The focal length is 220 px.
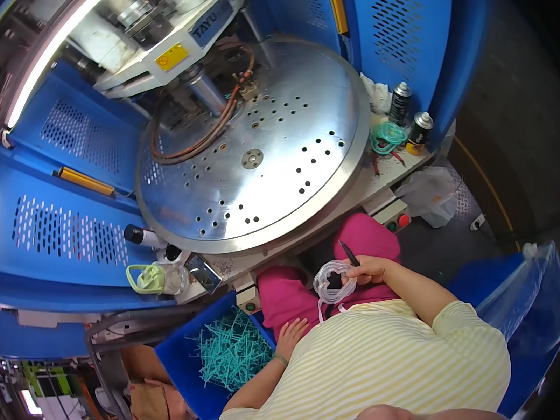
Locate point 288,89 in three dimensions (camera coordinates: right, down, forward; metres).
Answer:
(0.040, -0.451, 0.714)

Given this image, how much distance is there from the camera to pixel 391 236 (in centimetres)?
57.1

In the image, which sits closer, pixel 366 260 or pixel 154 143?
pixel 366 260

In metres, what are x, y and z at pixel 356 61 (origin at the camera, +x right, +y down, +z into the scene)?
(0.323, -0.602, 0.679)

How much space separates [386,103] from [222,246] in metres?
0.775

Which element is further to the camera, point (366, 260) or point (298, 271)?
point (298, 271)

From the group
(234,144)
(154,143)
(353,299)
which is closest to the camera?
(353,299)

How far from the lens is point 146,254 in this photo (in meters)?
0.772

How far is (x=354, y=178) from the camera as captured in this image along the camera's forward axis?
661 mm

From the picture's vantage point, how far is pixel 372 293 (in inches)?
19.43

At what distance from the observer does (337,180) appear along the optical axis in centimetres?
58.1

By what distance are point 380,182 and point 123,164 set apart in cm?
117.9

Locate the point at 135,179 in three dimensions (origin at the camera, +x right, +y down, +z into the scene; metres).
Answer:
(-0.686, -0.156, 0.851)

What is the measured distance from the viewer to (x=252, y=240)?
611mm

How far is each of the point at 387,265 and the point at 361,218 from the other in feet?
0.622

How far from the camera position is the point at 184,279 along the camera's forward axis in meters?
0.753

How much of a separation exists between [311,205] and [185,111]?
69.8 centimetres

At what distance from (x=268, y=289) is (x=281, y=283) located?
47 millimetres

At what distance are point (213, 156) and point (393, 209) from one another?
641 mm

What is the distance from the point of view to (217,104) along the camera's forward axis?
0.695 m

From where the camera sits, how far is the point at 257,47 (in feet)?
2.883

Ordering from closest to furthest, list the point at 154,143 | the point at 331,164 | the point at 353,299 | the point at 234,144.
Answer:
the point at 353,299
the point at 331,164
the point at 234,144
the point at 154,143

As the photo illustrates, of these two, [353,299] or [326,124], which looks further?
[326,124]
